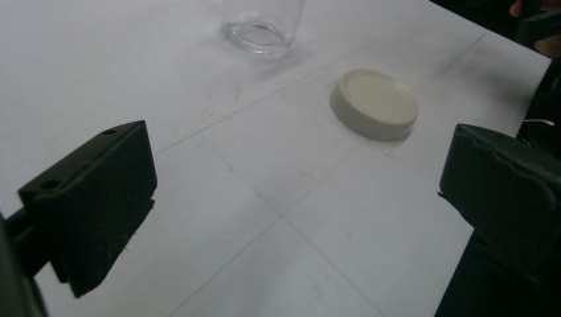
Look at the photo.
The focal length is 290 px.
Could you estimate how far the lid at (375, 103) is from the camera? -> 264mm
What depth would a depth sensor at the camera report for point (553, 131)? -> 328mm
What distance separates point (285, 263) from the camera? -> 173mm
Let me know the depth of point (367, 114). -> 251mm
Let me know whether point (64, 267) is farther from the camera than 90mm. Return a boolean. -> false
